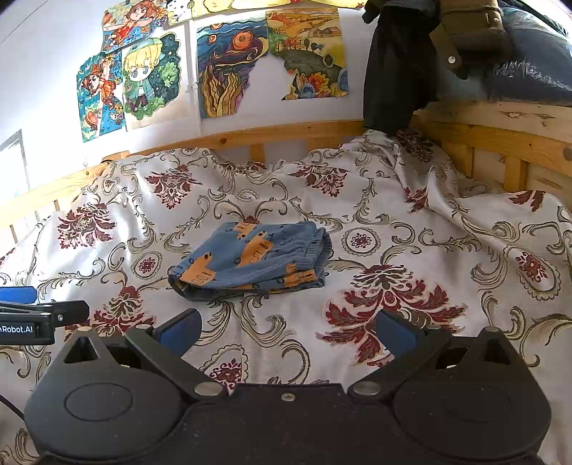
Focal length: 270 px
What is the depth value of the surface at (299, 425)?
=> approx. 4.4 cm
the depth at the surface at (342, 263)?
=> approx. 39.0 cm
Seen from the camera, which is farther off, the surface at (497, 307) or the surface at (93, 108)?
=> the surface at (93, 108)
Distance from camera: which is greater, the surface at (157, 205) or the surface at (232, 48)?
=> the surface at (232, 48)
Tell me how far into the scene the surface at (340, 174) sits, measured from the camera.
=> approx. 60.1 cm
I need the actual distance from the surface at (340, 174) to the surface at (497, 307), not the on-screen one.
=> approx. 44.9 cm
